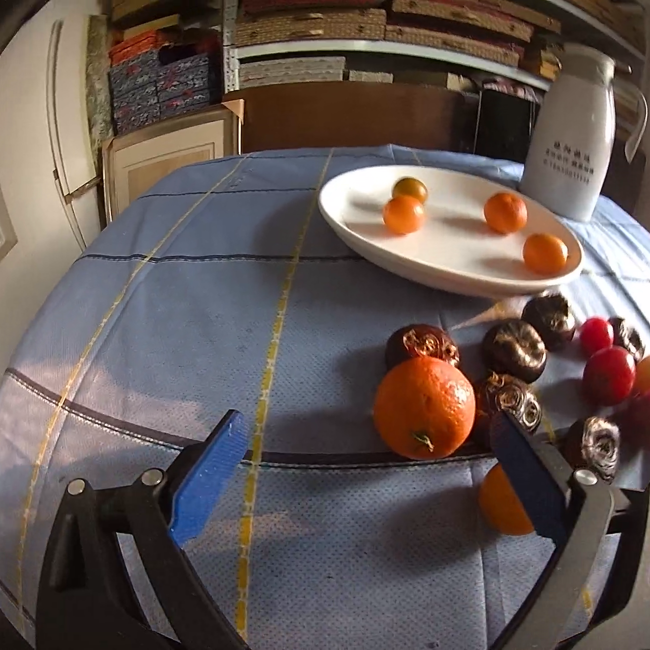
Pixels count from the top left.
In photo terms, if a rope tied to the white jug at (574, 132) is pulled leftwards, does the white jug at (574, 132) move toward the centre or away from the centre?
Toward the centre
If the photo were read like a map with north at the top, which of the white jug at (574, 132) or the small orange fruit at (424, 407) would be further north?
The white jug
